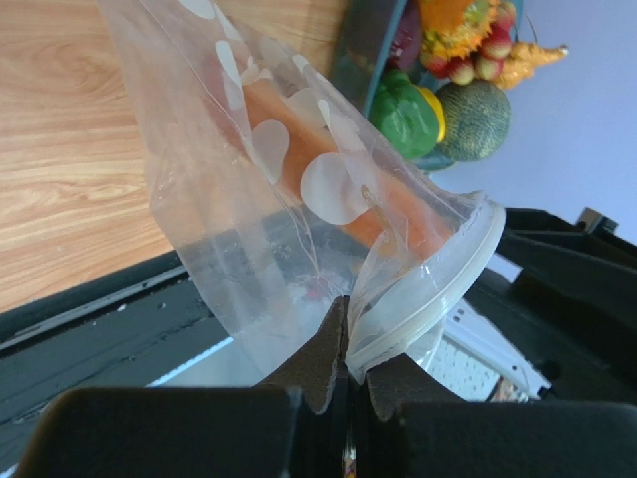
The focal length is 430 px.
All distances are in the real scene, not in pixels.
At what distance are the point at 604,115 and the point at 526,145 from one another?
0.124 m

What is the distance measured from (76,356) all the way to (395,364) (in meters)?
0.380

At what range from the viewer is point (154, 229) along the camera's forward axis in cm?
38.5

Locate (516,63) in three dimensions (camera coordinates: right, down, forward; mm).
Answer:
(261, -231, 546)

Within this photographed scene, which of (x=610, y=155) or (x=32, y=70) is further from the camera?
(x=610, y=155)

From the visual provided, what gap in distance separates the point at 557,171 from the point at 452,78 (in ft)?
0.923

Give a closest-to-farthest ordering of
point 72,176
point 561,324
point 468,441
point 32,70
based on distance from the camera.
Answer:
point 468,441 < point 561,324 < point 32,70 < point 72,176

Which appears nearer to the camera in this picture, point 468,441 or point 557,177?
point 468,441

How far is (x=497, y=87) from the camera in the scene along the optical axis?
0.573 m

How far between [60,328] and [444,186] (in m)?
0.685

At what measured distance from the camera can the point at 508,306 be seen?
16.9cm

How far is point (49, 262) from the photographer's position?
0.326 metres

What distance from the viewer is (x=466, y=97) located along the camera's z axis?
1.828ft

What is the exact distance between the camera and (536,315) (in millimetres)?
166

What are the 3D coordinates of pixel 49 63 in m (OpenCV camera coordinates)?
(-0.157, -0.103, 0.266)

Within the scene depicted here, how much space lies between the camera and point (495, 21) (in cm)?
49.3

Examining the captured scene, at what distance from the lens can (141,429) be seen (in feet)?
0.104
